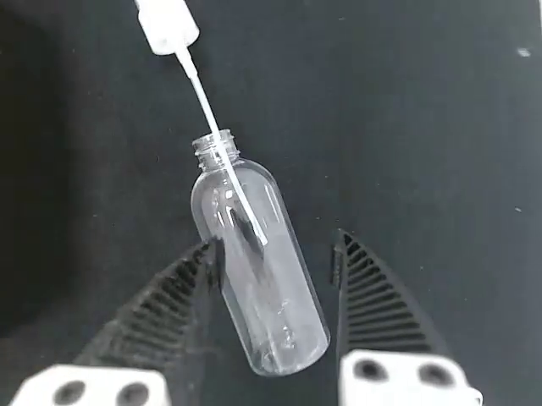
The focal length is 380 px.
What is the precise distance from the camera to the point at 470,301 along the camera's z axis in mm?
262

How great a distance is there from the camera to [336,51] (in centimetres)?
22.8

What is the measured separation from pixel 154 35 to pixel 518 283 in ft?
0.961

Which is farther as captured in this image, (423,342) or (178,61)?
(178,61)

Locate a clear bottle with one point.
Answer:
(258, 271)

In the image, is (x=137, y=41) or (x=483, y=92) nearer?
(x=137, y=41)

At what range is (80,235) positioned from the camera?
0.175 metres

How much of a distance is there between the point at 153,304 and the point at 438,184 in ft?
0.697

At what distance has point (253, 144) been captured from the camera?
207mm

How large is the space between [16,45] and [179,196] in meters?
0.097

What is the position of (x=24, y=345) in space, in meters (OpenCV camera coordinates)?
(-0.103, 0.063, 0.164)

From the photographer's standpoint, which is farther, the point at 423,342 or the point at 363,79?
the point at 363,79

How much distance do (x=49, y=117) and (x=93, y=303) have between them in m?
0.086

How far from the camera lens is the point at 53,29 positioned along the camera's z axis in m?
0.175

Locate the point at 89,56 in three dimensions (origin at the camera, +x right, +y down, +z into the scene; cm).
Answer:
(-8.2, -6.6, 18.0)

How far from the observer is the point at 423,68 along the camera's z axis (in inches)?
9.95

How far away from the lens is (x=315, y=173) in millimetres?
221

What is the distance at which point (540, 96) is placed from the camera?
286mm
